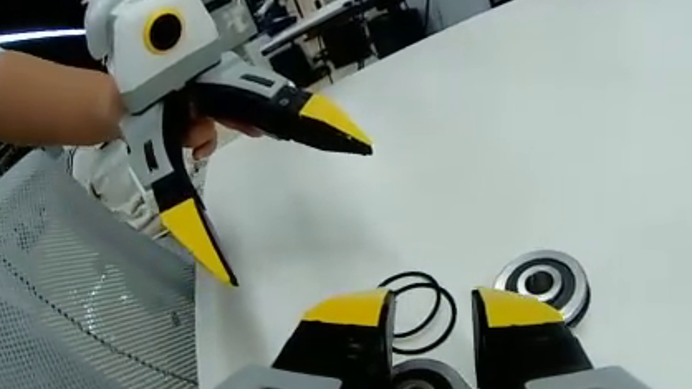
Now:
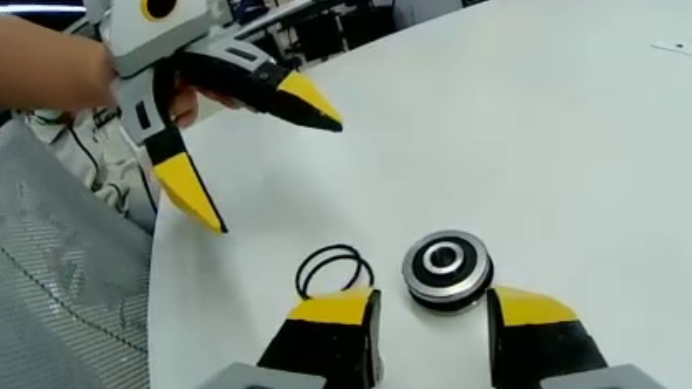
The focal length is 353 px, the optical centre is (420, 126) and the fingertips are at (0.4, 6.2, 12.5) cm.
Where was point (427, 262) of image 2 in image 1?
[522, 288]
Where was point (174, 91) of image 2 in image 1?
[190, 123]
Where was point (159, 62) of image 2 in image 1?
[169, 95]
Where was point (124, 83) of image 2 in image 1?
[134, 120]
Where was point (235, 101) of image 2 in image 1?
[256, 129]
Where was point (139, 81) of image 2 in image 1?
[149, 118]
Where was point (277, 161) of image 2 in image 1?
[304, 188]
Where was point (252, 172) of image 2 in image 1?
[277, 202]
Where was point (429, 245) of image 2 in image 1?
[521, 270]
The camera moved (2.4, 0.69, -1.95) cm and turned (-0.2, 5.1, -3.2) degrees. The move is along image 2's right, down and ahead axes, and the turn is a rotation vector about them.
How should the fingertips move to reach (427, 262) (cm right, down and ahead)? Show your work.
Match in image 1: (522, 288)
Lens distortion: too large to triangulate
Depth ≈ 15.8 cm
Right of the camera ≈ 0.4 cm
Down from the camera ≈ 6.4 cm
Offset = (right, down, depth) − fingertips = (0.4, 6.4, 15.8) − (0.4, 6.2, 12.5) = (0.0, 0.2, 3.3) cm
Between the fingers? no
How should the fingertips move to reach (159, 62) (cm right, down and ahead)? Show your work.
Match in image 1: (169, 95)
Lens distortion: too large to triangulate
Depth ≈ 18.7 cm
Right of the camera ≈ -17.6 cm
Down from the camera ≈ -4.4 cm
Offset = (right, down, depth) − fingertips = (-17.6, -4.4, 18.7) − (0.4, 6.2, 12.5) = (-18.0, -10.6, 6.2) cm
Between the fingers? no
